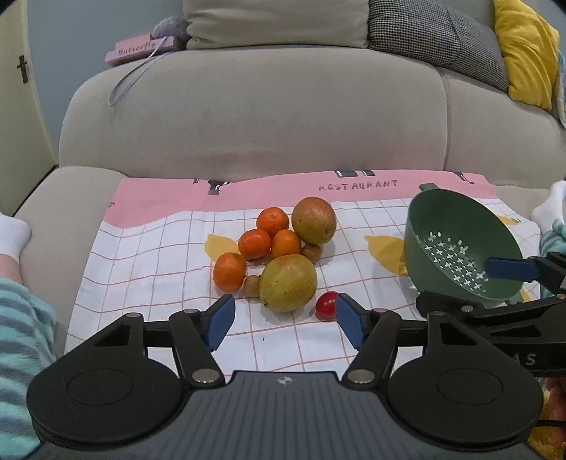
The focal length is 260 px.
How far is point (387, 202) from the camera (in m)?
0.455
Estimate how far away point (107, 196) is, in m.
0.441
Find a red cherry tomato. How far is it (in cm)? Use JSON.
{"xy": [325, 312], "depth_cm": 28.4}
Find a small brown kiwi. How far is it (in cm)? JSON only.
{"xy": [252, 281], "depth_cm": 30.5}
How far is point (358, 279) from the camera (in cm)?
32.9
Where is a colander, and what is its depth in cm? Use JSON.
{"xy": [451, 232], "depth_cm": 36.6}
